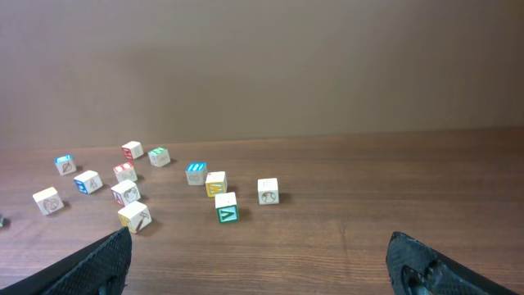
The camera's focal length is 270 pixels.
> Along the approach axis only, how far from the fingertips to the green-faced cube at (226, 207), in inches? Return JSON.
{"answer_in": 9}
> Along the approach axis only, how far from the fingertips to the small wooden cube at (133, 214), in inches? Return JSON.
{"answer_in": 9}
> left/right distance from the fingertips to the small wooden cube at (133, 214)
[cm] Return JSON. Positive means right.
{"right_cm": -18}
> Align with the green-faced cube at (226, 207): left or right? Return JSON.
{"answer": "left"}
